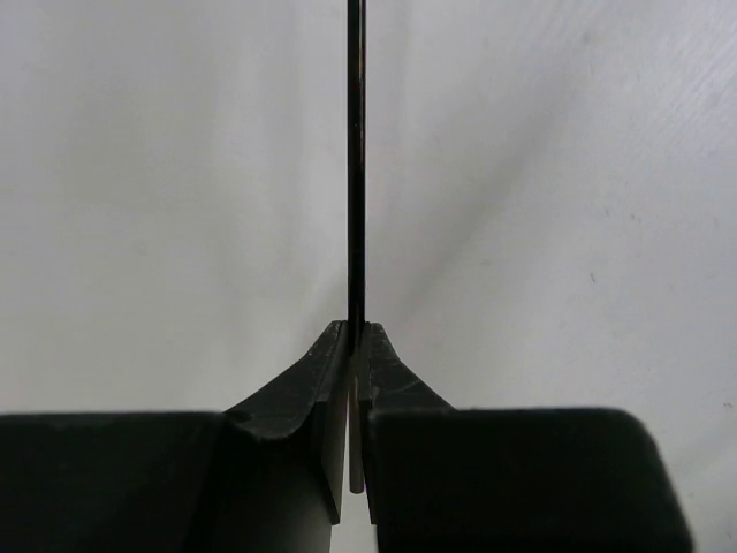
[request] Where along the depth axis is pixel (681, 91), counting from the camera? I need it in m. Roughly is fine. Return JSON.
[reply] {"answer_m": 0.15}
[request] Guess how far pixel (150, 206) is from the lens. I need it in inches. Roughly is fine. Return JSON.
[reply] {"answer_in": 8}
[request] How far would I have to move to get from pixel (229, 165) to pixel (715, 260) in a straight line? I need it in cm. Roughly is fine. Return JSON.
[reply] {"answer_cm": 20}
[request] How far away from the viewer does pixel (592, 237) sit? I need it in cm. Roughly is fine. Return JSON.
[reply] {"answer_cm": 18}
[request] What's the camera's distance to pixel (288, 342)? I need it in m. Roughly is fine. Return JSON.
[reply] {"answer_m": 0.23}
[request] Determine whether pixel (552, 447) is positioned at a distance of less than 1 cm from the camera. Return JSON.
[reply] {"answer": false}
